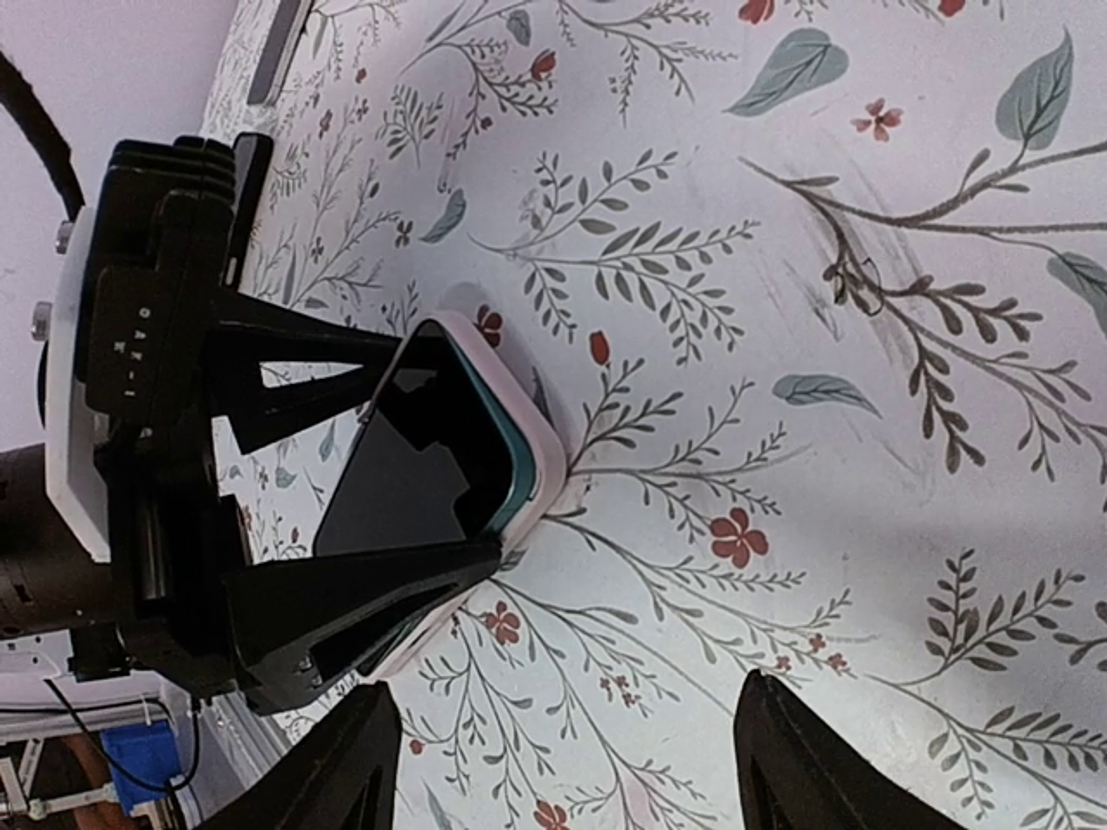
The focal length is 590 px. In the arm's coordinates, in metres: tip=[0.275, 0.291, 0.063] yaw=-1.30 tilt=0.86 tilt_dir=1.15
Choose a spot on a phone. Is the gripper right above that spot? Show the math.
Phone: at (279, 51)
Where the gripper would land: (714, 634)
Gap right in the picture ≈ -0.294 m
Gap up in the picture ≈ 0.335 m
Picture right, in the arm's axes = (cos(yaw), sin(yaw)) = (cos(-1.30), sin(-1.30)) = (0.267, -0.964)
Picture up, in the arm's axes = (-sin(yaw), cos(yaw)) = (0.964, 0.267)
Move = gap right * picture right + gap up * picture up = -0.294 * (0.267, -0.964) + 0.335 * (0.964, 0.267) = (0.244, 0.373) m
Goal = tip + move = (0.275, 0.291) + (0.244, 0.373) = (0.519, 0.664) m
Length of the move = sqrt(0.244^2 + 0.373^2) = 0.446 m
Lined up (within 0.02 m)? 0.446 >= 0.02, so no
